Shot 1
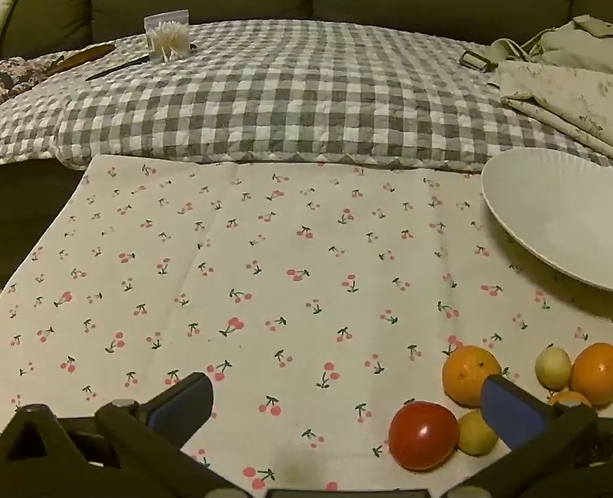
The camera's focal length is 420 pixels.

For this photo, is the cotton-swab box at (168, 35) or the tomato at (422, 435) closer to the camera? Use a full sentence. Between the cotton-swab box at (168, 35) and the tomato at (422, 435), the lens is nearest to the tomato.
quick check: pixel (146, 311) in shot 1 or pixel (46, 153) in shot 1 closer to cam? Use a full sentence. Looking at pixel (146, 311) in shot 1 and pixel (46, 153) in shot 1, what sits nearer the lens is pixel (146, 311) in shot 1.
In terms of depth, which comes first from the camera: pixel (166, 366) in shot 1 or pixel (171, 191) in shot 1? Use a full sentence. Depth-wise, of pixel (166, 366) in shot 1 and pixel (171, 191) in shot 1, the nearer is pixel (166, 366) in shot 1.
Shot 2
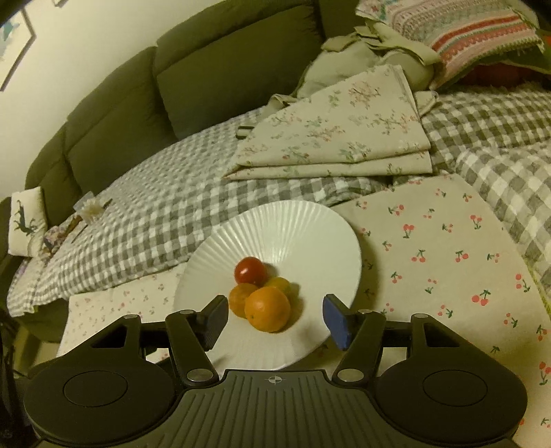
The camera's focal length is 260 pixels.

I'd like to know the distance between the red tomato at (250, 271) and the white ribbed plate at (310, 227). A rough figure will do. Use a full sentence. Between the red tomato at (250, 271) and the white ribbed plate at (310, 227), the distance is 8 centimeters.
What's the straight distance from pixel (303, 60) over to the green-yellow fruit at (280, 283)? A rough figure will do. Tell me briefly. Straight-line distance, pixel (303, 60) to the green-yellow fruit at (280, 283): 63 centimeters.
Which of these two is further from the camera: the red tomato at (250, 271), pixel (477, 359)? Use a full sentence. Of the pair the red tomato at (250, 271) and pixel (477, 359), the one farther out is the red tomato at (250, 271).
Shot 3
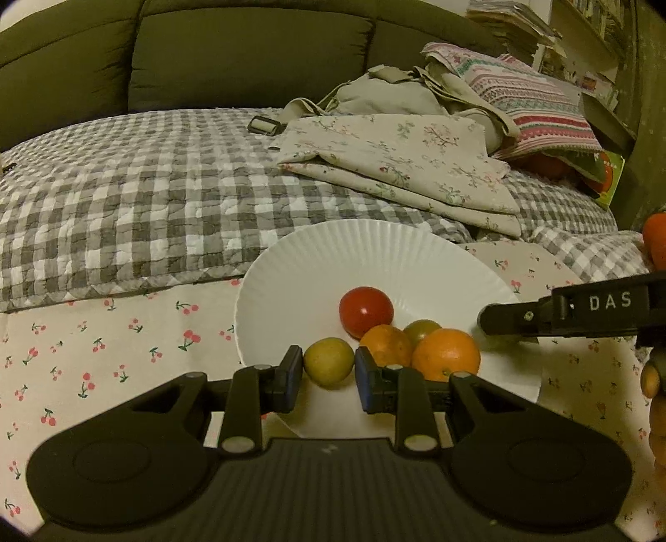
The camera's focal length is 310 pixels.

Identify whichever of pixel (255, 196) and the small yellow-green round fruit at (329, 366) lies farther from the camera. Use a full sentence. Between pixel (255, 196) and the small yellow-green round fruit at (329, 366), the object deeper in the scene is pixel (255, 196).
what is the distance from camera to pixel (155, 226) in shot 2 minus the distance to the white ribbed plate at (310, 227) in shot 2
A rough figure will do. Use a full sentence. Taking the white ribbed plate at (310, 227) in shot 2 as the reference, pixel (155, 226) in shot 2 is farther away by 11 centimeters.
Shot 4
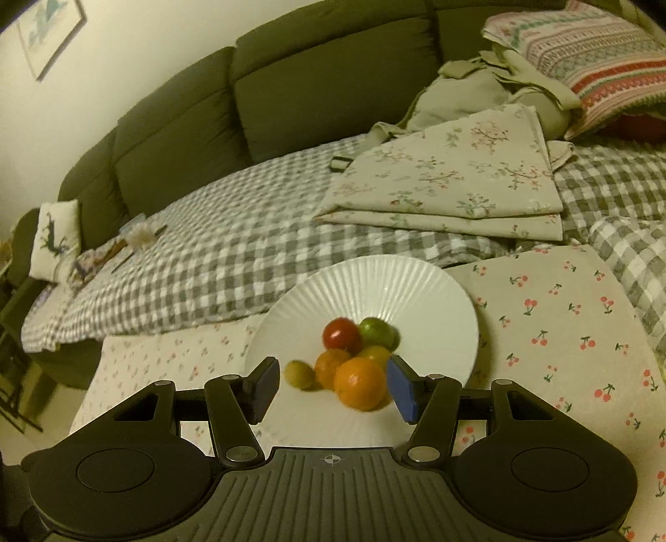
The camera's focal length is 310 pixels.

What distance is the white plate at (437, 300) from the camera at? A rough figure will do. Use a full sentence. The white plate at (437, 300) appears at a camera distance of 26 centimeters.
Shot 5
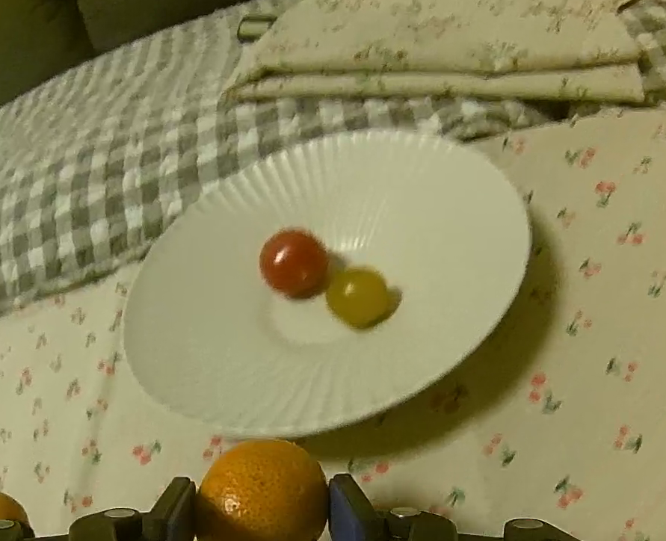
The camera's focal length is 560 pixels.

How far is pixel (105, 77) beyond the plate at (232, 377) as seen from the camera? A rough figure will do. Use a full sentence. Taking the plate at (232, 377) as the reference, pixel (105, 77) is farther away by 40 centimeters.
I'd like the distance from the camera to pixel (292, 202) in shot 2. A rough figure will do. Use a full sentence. From the lens, pixel (292, 202) in shot 2 is about 30 centimeters away.
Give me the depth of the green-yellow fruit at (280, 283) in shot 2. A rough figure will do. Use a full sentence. Seen from the camera, the green-yellow fruit at (280, 283) in shot 2 lies at a depth of 25 centimeters.
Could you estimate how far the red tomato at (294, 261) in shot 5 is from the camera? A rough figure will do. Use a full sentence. From where the picture was taken, the red tomato at (294, 261) in shot 5 is about 29 centimeters away.
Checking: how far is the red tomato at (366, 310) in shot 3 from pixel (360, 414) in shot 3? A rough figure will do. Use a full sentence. The straight-line distance between the red tomato at (366, 310) in shot 3 and pixel (360, 414) in shot 3 is 7 centimeters.
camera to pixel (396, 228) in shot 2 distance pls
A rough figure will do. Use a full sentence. Measured from the camera, pixel (396, 228) in shot 2 is 25 centimeters away.
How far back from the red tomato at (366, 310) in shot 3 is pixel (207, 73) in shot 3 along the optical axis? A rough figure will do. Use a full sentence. How much farther pixel (207, 73) in shot 3 is than the red tomato at (366, 310) in shot 3 from the camera: 32 centimeters.
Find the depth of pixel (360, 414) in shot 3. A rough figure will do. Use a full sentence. The photo places pixel (360, 414) in shot 3 at a depth of 16 centimeters.
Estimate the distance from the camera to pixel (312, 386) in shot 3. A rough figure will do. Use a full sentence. The z-distance from the camera to pixel (312, 386) in shot 3 is 16 centimeters.
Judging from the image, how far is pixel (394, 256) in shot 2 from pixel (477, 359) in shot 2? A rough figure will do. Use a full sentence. Going straight from pixel (394, 256) in shot 2 to pixel (477, 359) in shot 2 covers 20 centimeters.
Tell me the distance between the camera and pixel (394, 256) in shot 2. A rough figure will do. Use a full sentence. Looking through the camera, pixel (394, 256) in shot 2 is about 24 centimeters away.
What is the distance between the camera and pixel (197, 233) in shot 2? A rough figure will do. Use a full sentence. The depth of pixel (197, 233) in shot 2 is 36 centimeters.
